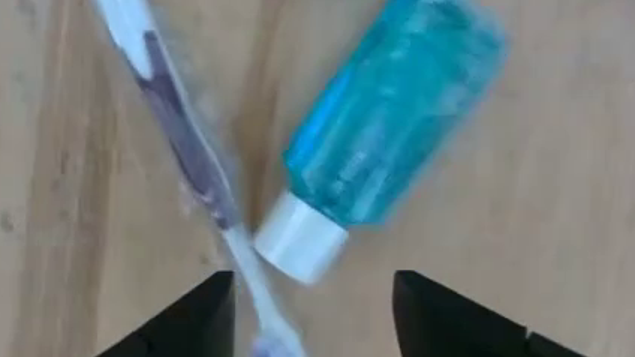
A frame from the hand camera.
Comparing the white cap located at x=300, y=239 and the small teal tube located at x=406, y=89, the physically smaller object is the white cap.
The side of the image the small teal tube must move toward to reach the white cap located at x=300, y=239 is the left.
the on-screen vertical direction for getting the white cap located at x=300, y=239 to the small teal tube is up
